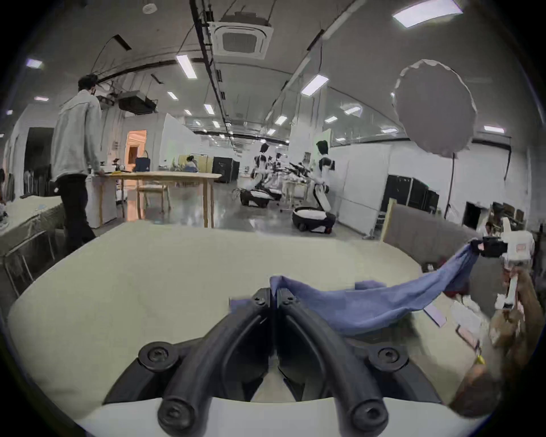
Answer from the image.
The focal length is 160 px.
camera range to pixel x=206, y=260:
620mm
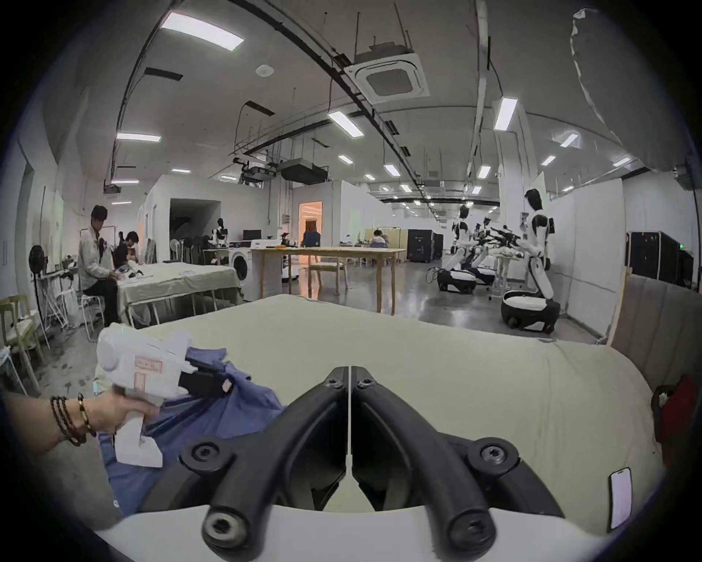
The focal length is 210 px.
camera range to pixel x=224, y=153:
6544mm
